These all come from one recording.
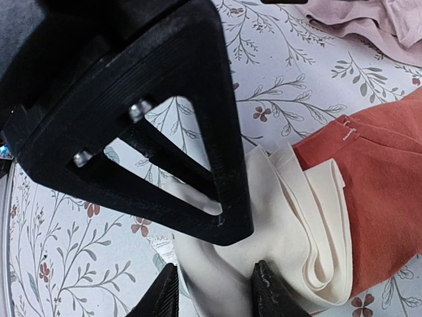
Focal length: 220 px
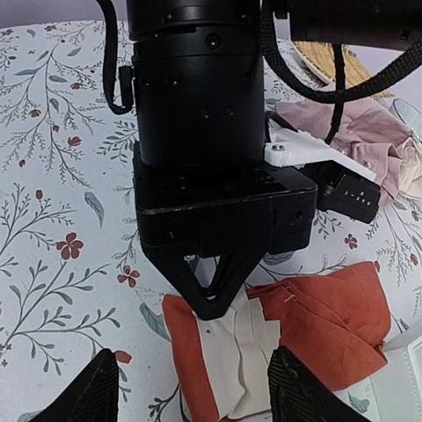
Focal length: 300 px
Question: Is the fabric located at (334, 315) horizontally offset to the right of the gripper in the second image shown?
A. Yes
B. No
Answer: A

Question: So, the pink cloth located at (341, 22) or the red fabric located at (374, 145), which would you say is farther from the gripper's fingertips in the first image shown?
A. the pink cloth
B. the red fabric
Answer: A

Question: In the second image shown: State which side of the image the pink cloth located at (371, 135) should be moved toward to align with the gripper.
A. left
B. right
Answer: A

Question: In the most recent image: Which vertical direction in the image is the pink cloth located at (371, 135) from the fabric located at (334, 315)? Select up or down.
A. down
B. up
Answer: B

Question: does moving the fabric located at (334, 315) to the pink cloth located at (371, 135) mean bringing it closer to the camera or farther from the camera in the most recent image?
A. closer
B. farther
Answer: B

